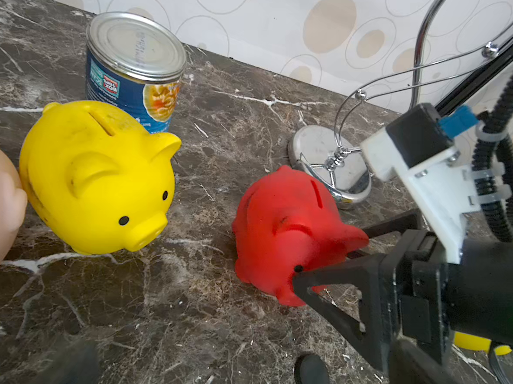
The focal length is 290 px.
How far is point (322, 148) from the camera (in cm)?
45.4
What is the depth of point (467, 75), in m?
0.72
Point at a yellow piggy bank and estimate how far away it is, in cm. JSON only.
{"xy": [95, 168], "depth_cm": 17.5}
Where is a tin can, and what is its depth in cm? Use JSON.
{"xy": [135, 64], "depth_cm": 24.0}
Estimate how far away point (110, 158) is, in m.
0.19
